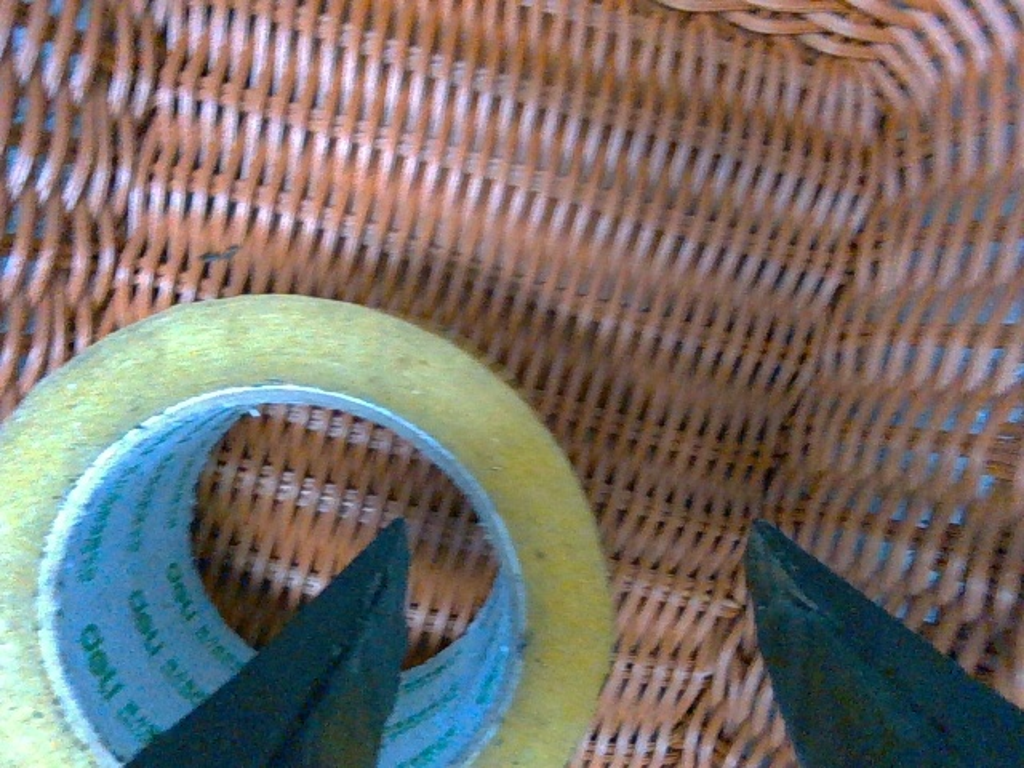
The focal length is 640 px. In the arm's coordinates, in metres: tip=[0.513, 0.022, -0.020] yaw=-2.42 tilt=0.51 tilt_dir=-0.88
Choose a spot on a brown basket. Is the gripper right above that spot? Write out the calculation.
Brown basket: at (724, 224)
Where the gripper would land: (562, 533)
Error right in the image ≈ 0.042 m
Error up in the image ≈ 0.062 m
Image right, in the arm's axes = (cos(yaw), sin(yaw)) = (cos(-2.42), sin(-2.42)) = (-0.751, -0.661)
Image up, in the arm's axes = (-sin(yaw), cos(yaw)) = (0.661, -0.751)
Move = error right * image right + error up * image up = 0.042 * (-0.751, -0.661) + 0.062 * (0.661, -0.751) = (0.009, -0.074) m
New position = tip + move = (0.513, 0.022) + (0.009, -0.074) = (0.522, -0.052) m
Distance to move = sqrt(0.009^2 + (-0.074)^2) = 0.075 m
Lined up (within 0.02 m)? 0.075 >= 0.02, so no
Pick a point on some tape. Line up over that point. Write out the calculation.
Tape: at (116, 640)
Where the gripper would land: (562, 533)
Error right in the image ≈ -0.079 m
Error up in the image ≈ -0.024 m
Image right, in the arm's axes = (cos(yaw), sin(yaw)) = (cos(-2.42), sin(-2.42)) = (-0.751, -0.661)
Image up, in the arm's axes = (-sin(yaw), cos(yaw)) = (0.661, -0.751)
Move = error right * image right + error up * image up = -0.079 * (-0.751, -0.661) + (-0.024) * (0.661, -0.751) = (0.043, 0.070) m
New position = tip + move = (0.513, 0.022) + (0.043, 0.070) = (0.556, 0.092) m
Distance to move = sqrt(0.043^2 + 0.070^2) = 0.082 m
Already lined up (within 0.02 m)? 0.082 >= 0.02, so no
